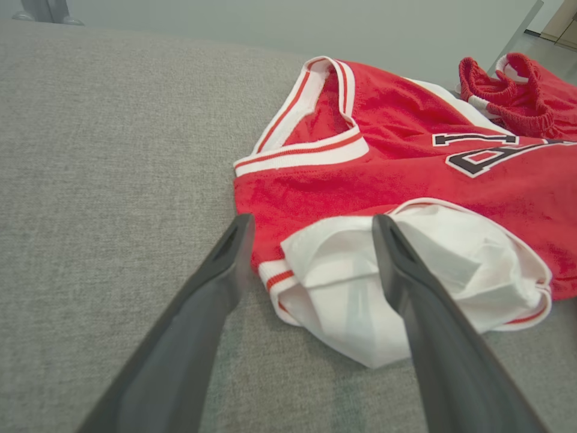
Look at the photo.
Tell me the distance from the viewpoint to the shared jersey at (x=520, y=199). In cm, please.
15.0
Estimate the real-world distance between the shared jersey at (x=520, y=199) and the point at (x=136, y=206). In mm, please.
197
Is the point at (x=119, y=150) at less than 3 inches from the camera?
no
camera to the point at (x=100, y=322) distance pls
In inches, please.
4.5
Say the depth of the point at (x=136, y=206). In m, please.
0.143
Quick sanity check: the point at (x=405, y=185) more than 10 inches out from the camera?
no
